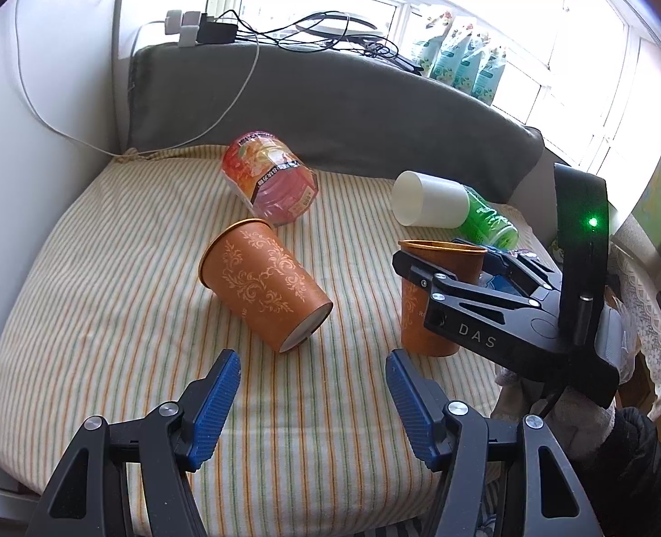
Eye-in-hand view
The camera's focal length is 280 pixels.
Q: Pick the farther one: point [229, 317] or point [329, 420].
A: point [229, 317]
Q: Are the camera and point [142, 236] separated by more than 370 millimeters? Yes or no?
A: No
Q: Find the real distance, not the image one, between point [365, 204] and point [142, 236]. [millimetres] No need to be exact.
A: 286
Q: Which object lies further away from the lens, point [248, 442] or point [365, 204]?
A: point [365, 204]
